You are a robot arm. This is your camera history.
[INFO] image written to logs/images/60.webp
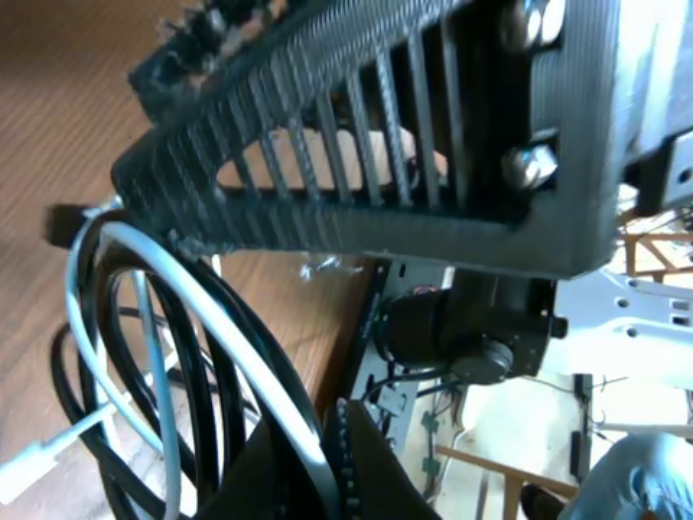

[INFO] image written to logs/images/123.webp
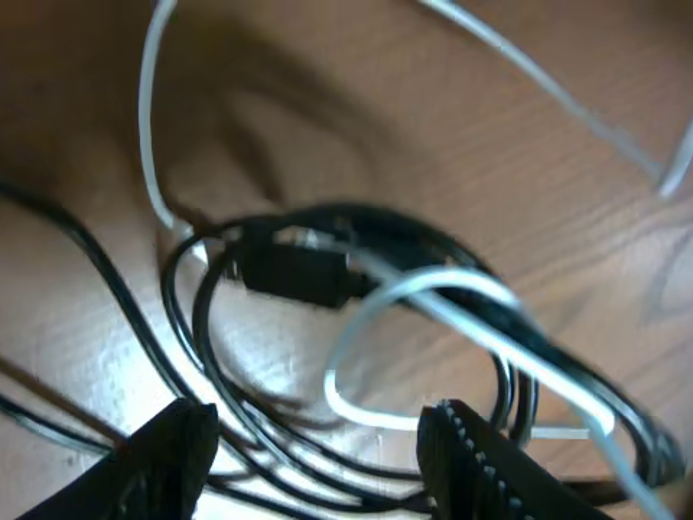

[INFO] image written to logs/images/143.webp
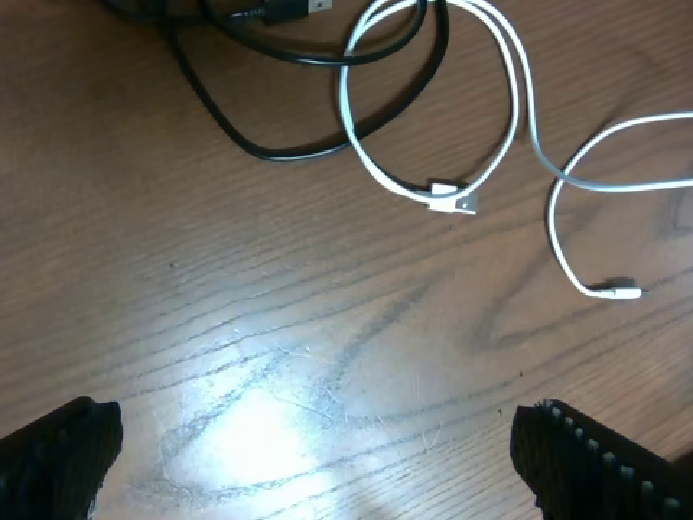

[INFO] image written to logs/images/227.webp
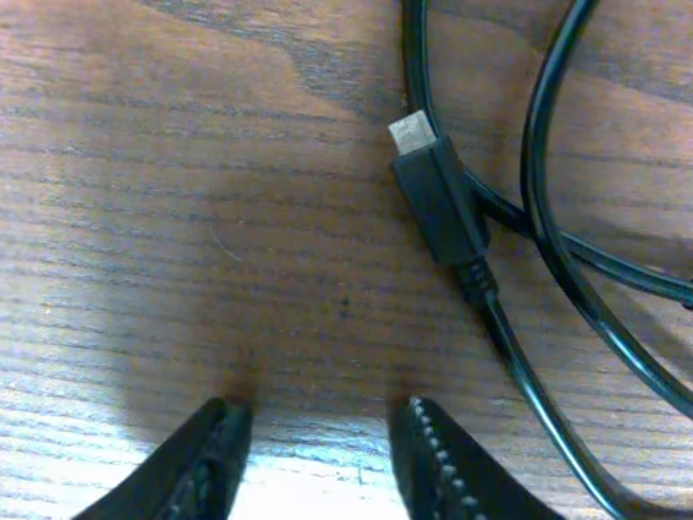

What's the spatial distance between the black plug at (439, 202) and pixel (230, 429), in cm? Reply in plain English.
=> Straight-line distance, the black plug at (439, 202) to pixel (230, 429): 5.7 centimetres.
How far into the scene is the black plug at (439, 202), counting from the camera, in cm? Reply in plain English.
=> The depth of the black plug at (439, 202) is 8.2 centimetres.
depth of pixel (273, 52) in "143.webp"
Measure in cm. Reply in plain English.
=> The camera is separated from pixel (273, 52) in "143.webp" by 21.2 centimetres.
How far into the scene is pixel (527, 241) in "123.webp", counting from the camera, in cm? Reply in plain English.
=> The estimated depth of pixel (527, 241) in "123.webp" from the camera is 21.9 centimetres.
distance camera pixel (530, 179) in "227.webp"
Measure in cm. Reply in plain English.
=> Pixel (530, 179) in "227.webp" appears at a camera distance of 8.6 centimetres.
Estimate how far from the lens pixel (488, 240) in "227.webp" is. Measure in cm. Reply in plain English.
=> Pixel (488, 240) in "227.webp" has a depth from the camera of 8.8 centimetres.
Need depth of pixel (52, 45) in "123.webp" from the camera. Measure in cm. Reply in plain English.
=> Measured from the camera, pixel (52, 45) in "123.webp" is 12.9 centimetres away.
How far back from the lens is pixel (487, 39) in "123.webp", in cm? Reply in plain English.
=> The z-distance from the camera to pixel (487, 39) in "123.webp" is 19.0 centimetres.
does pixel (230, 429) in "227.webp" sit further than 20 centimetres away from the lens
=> No
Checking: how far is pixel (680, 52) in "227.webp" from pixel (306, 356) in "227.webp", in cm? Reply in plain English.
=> The straight-line distance between pixel (680, 52) in "227.webp" and pixel (306, 356) in "227.webp" is 9.0 centimetres.
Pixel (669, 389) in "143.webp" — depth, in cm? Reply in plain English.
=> Measured from the camera, pixel (669, 389) in "143.webp" is 31.9 centimetres away.
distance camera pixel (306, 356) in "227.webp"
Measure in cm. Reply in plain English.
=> Pixel (306, 356) in "227.webp" has a depth from the camera of 9.4 centimetres.
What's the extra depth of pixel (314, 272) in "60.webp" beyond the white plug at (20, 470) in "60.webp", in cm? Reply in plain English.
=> The offset in depth of pixel (314, 272) in "60.webp" relative to the white plug at (20, 470) in "60.webp" is 16.8 centimetres.
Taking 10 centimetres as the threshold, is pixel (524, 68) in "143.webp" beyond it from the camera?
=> Yes
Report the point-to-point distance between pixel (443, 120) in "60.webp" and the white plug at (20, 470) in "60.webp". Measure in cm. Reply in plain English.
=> Taking depth into account, pixel (443, 120) in "60.webp" and the white plug at (20, 470) in "60.webp" are 28.2 centimetres apart.
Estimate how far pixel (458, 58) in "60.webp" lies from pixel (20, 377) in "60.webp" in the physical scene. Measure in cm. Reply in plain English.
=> Measured in 3D, the distance from pixel (20, 377) in "60.webp" to pixel (458, 58) in "60.webp" is 28.7 centimetres.
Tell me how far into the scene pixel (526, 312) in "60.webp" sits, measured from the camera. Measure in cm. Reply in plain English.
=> The camera sees pixel (526, 312) in "60.webp" at a depth of 29.7 centimetres.
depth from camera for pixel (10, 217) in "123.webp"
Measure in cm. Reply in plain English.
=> The camera sees pixel (10, 217) in "123.webp" at a depth of 13.2 centimetres.
